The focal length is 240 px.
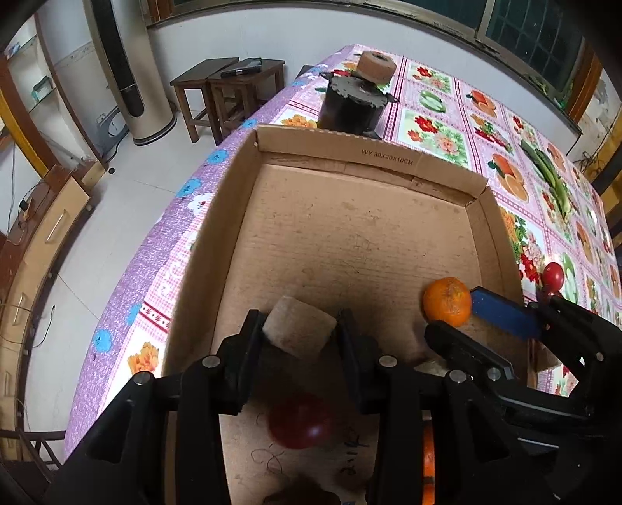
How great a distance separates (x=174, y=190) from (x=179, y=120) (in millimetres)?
790

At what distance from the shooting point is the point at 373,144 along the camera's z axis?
0.513ft

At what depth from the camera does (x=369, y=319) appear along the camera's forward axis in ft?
0.446

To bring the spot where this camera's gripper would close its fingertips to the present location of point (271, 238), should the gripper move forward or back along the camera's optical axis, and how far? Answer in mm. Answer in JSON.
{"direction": "forward", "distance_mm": 26}

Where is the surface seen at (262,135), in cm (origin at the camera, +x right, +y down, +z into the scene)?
(-2.7, -8.8, 16.0)

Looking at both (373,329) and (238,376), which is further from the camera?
(373,329)

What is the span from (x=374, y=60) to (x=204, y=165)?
17.6cm

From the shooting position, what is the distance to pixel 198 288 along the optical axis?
0.115 metres

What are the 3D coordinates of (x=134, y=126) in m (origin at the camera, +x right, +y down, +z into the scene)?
(-1.173, -0.914, 1.227)

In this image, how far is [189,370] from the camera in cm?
7.1

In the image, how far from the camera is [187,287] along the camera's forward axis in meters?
0.107

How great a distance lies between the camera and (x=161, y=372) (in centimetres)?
8.5

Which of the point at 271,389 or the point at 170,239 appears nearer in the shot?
the point at 271,389

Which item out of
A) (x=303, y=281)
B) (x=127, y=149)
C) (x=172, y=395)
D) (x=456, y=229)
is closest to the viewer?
(x=172, y=395)

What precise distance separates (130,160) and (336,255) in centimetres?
178.9

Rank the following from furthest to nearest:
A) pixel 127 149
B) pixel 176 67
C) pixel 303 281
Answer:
pixel 127 149 → pixel 176 67 → pixel 303 281

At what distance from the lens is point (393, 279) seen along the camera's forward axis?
148 millimetres

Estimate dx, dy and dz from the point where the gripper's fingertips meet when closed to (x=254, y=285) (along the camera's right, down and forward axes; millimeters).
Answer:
(-27, -16, 12)

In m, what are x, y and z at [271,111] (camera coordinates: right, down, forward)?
(-0.031, -0.159, 0.231)

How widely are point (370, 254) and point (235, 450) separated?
0.150 m

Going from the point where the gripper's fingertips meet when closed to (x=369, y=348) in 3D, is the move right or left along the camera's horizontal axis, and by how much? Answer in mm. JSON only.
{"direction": "right", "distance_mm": 28}

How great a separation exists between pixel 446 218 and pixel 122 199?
1.557 metres

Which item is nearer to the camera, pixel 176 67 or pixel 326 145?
pixel 326 145

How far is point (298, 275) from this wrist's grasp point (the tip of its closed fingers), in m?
0.027

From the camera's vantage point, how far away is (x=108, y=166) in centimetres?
127.3

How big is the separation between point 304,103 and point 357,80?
7.4cm

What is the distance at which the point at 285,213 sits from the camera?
166mm
